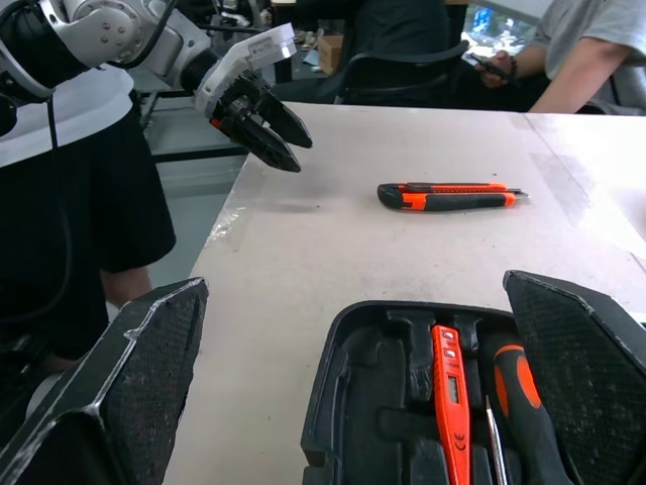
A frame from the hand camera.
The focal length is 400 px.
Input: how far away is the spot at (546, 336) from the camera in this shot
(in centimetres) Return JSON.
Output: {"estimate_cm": 8.3}
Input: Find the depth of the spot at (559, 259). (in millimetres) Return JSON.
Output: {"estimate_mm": 327}
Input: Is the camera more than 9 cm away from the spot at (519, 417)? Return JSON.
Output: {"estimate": true}
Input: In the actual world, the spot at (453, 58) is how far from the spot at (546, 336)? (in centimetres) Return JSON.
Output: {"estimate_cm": 101.7}
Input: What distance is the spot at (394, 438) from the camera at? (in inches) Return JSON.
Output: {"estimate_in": 8.2}
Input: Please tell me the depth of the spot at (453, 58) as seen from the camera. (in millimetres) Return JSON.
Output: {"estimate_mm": 944}
